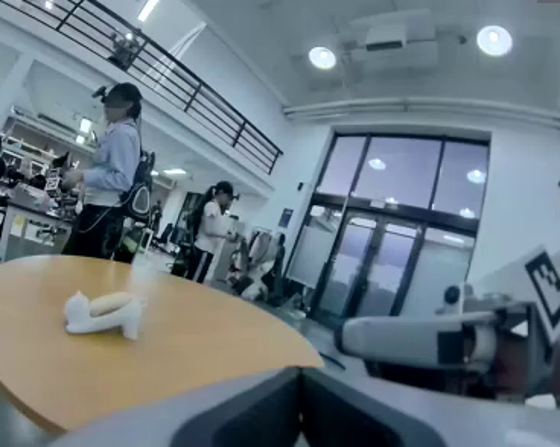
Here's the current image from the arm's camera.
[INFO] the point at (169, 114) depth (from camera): 3.32m
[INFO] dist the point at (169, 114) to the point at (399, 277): 4.46m
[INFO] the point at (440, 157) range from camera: 3.47m
